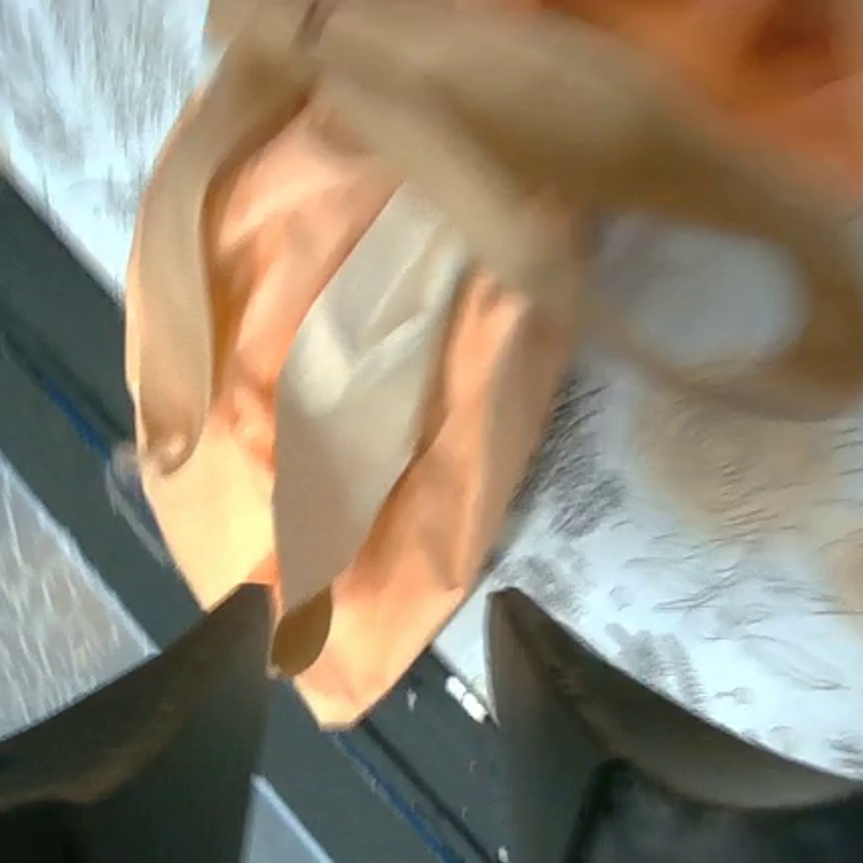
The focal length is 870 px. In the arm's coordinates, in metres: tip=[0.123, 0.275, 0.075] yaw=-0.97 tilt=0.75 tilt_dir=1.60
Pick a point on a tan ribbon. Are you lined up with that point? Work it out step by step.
Tan ribbon: pixel (528, 121)
Spot straight below the gripper: (577, 452)
Offset right in the image ~ 0.015 m (measured in the arm's xy plane; from this camera angle, the point appears left of the landing spot)
Offset up in the image ~ 0.076 m
Image right, in the arm's axes = (cos(yaw), sin(yaw)) = (cos(-0.97), sin(-0.97)) = (0.565, -0.825)
Image up, in the arm's axes = (-sin(yaw), cos(yaw)) = (0.825, 0.565)
Move = offset right * image right + offset up * image up = 0.015 * (0.565, -0.825) + 0.076 * (0.825, 0.565) = (0.071, 0.031) m
Goal = tip + move = (0.123, 0.275) + (0.071, 0.031) = (0.194, 0.306) m
Length of the move = sqrt(0.071**2 + 0.031**2) = 0.077 m
Lined up (within 0.02 m)? 0.077 >= 0.02, so no
